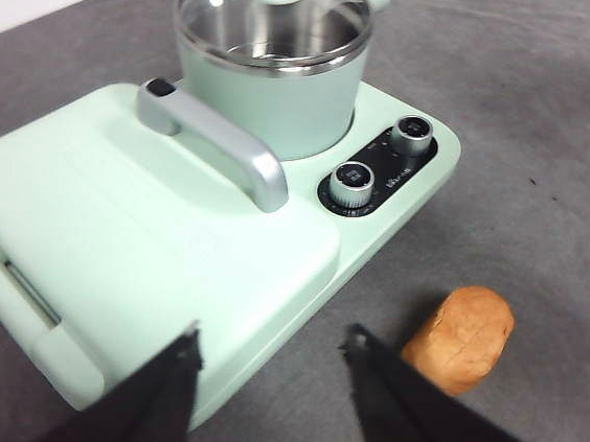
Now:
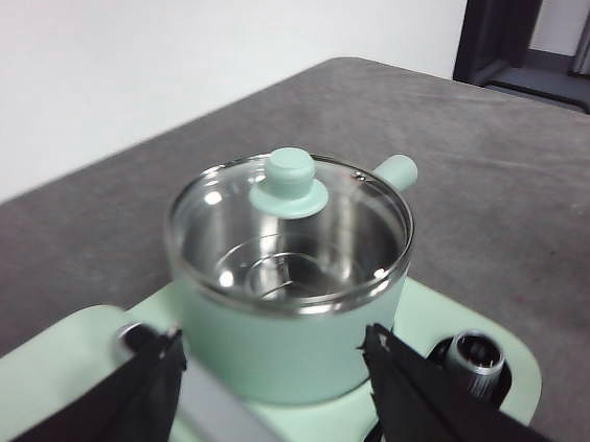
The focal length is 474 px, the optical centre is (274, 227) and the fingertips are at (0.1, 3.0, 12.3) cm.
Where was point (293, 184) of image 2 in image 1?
out of view
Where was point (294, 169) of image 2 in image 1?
out of view
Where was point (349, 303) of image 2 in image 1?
[317, 67]
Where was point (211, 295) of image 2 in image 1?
[215, 60]
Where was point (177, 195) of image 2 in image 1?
out of view
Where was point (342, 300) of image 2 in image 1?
[311, 64]
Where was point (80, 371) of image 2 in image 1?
[114, 119]
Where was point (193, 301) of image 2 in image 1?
[201, 69]
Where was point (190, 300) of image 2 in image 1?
[199, 68]
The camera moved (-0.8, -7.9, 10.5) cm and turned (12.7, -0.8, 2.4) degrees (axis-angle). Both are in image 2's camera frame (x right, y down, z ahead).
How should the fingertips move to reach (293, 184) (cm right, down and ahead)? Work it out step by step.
Match in image 1: out of view, so can't triangulate
Depth by eye ≈ 28.2 cm
Right of the camera = (x − centre x) × depth / focal length = (293 − 274) × 28.2 / 474 = 1.1 cm
Down from the camera = (y − centre y) × depth / focal length = (184 − 227) × 28.2 / 474 = -2.6 cm
Offset = (right, down, depth) − fingertips = (1.1, -2.6, 28.2) − (0.1, 3.0, 12.3) = (1.0, -5.6, 15.9) cm
If I closed now, would that point be between the fingertips? no
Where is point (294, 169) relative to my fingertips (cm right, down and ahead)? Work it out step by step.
Match in image 1: out of view, so can't triangulate
Depth by eye ≈ 28.1 cm
Right of the camera = (x − centre x) × depth / focal length = (294 − 274) × 28.1 / 474 = 1.2 cm
Down from the camera = (y − centre y) × depth / focal length = (169 − 227) × 28.1 / 474 = -3.4 cm
Offset = (right, down, depth) − fingertips = (1.2, -3.4, 28.1) − (0.1, 3.0, 12.3) = (1.1, -6.4, 15.8) cm
If I closed now, would that point be between the fingertips? no
